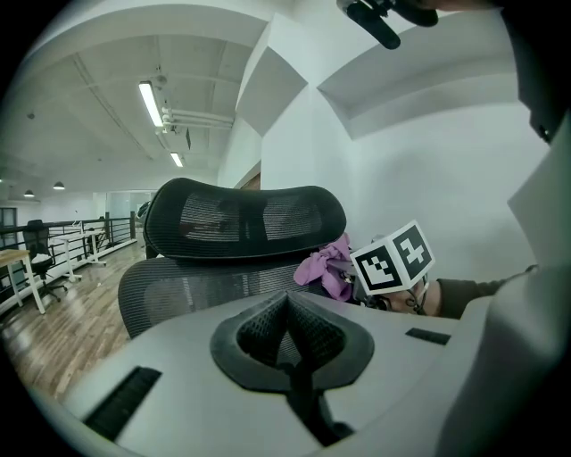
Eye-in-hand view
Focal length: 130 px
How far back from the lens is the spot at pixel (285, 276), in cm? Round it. It's roughly 30cm from the lens.
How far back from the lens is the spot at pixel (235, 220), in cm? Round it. It's roughly 24cm from the lens.
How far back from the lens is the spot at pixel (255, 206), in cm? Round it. It's roughly 27cm from the lens.
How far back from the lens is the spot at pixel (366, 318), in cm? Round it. It's roughly 6cm from the lens.
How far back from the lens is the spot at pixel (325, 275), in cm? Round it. It's roughly 27cm from the lens.
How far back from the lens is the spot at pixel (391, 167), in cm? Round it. It's roughly 32cm from the lens.
